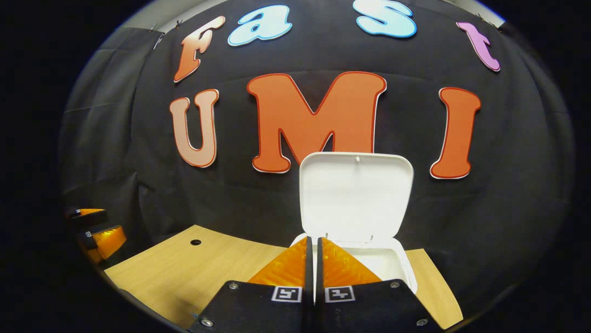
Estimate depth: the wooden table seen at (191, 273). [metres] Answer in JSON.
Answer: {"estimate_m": 0.410}
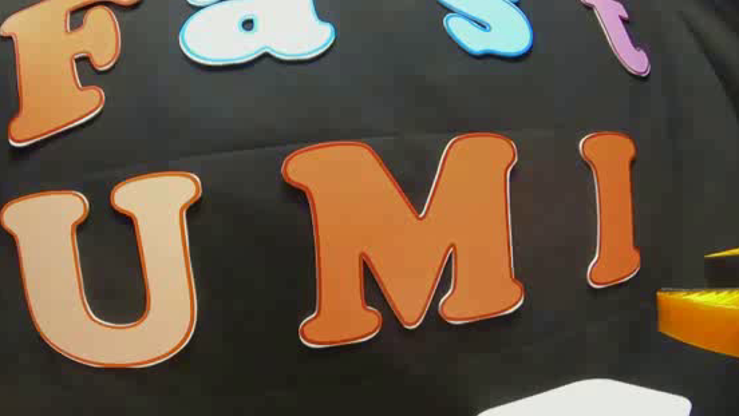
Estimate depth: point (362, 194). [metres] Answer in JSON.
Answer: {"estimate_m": 0.616}
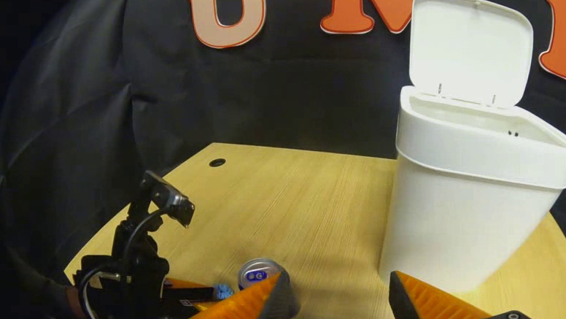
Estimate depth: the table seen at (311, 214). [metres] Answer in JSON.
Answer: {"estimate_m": 0.445}
